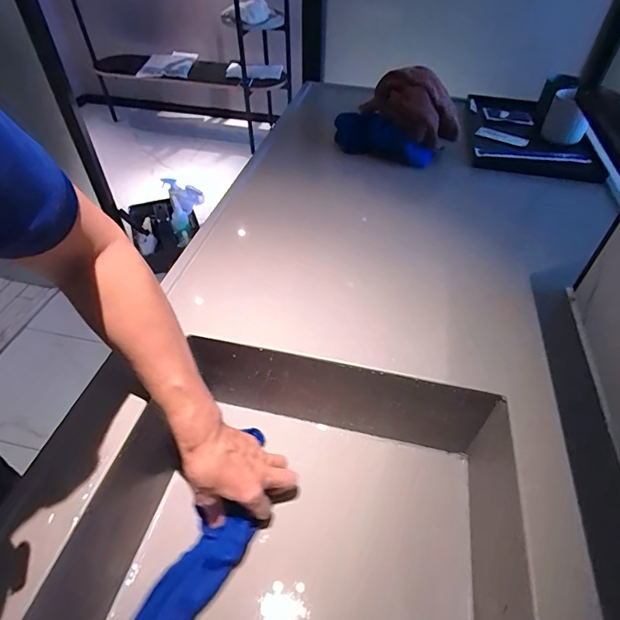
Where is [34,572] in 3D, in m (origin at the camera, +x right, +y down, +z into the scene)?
(-0.214, 0.203, 0.332)

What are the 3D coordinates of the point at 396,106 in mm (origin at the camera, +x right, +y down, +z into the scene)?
(166, -390, 779)

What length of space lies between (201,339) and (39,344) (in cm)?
124.6

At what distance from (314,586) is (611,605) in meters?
0.32

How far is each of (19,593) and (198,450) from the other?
16.1cm

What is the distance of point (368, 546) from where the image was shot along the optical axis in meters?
0.54

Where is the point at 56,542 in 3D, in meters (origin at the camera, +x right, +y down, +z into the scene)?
(-0.206, 0.189, 0.348)

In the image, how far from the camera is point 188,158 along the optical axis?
2.53 meters

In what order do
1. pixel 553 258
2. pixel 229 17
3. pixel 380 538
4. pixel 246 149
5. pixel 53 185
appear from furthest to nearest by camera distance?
pixel 246 149
pixel 229 17
pixel 553 258
pixel 380 538
pixel 53 185

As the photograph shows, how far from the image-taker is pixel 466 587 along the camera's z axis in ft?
1.56

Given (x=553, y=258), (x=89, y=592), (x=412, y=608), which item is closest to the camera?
(x=89, y=592)

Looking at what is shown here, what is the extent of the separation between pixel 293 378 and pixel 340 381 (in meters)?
0.06

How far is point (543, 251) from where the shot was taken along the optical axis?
92.1cm

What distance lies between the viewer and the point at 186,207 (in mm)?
1818

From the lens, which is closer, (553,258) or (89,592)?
(89,592)

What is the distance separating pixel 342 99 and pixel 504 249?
0.54m

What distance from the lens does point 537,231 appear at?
893 mm

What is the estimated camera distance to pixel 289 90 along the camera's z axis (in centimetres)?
238.5

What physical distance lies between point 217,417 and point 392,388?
19.4cm

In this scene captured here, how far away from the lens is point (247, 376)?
20.82 inches

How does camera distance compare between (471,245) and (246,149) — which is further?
(246,149)

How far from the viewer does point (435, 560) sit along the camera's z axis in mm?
505

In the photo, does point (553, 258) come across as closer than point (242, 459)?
No
